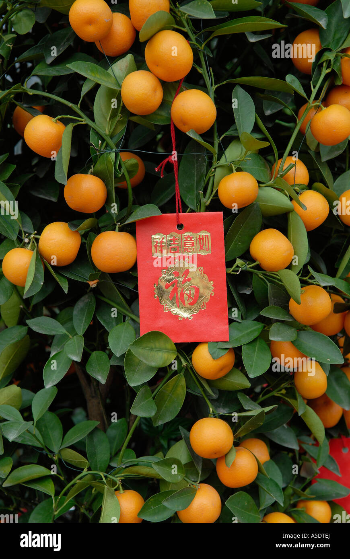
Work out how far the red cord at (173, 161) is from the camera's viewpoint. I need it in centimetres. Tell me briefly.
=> About 57.1 cm.
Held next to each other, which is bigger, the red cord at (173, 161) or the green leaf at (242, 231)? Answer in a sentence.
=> The red cord is physically larger.
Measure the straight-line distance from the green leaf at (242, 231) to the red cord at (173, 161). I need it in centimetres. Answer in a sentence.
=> That's roughly 8.8 cm.
